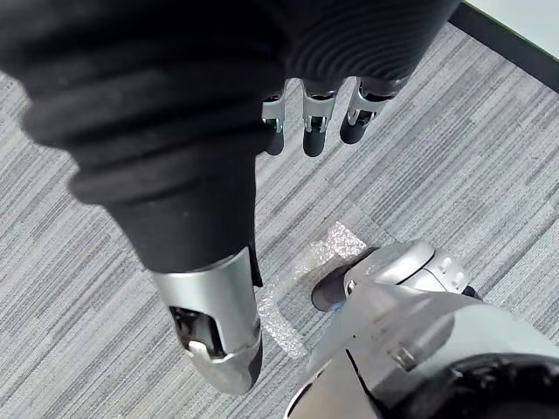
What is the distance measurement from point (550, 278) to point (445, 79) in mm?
474

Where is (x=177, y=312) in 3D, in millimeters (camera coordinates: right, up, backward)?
(-26, -25, -71)

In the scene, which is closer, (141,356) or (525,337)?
(525,337)

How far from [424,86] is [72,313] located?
38.38 inches

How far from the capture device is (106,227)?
0.634 m

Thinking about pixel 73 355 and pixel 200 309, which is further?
pixel 73 355

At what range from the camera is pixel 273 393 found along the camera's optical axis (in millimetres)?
532

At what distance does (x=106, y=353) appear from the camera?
59.5 cm

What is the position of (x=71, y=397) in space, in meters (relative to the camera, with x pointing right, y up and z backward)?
(-0.461, -0.411, -0.595)

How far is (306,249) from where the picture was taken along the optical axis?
587 millimetres

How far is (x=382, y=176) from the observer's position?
0.586m

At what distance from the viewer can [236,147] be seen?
0.049m

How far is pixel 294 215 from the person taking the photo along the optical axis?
0.603m

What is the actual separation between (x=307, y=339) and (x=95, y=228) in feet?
1.833

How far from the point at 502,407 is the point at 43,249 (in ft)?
2.840

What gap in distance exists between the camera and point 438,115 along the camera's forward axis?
0.586 meters

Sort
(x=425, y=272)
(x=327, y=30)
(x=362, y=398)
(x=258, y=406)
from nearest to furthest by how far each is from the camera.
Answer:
(x=327, y=30), (x=362, y=398), (x=425, y=272), (x=258, y=406)

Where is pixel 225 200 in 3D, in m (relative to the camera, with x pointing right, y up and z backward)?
(-0.009, 0.004, -0.053)

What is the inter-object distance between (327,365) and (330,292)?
384 mm

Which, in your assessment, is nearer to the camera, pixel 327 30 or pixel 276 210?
pixel 327 30

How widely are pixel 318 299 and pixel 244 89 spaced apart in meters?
0.556

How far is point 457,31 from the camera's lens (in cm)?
60.9

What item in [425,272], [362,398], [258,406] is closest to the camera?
[362,398]
